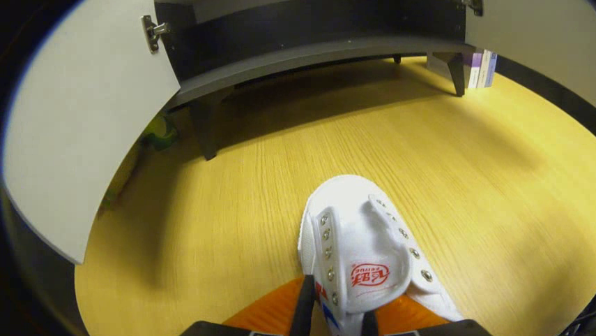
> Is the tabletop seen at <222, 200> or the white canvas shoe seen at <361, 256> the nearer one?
The white canvas shoe.
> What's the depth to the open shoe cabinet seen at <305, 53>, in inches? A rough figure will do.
Roughly 9 in.
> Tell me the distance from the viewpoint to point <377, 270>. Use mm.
Roughly 108 mm.
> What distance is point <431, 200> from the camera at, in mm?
Roughly 185 mm.
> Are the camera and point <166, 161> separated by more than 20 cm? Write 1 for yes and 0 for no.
1
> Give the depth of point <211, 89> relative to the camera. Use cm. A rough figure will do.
Roughly 23 cm.
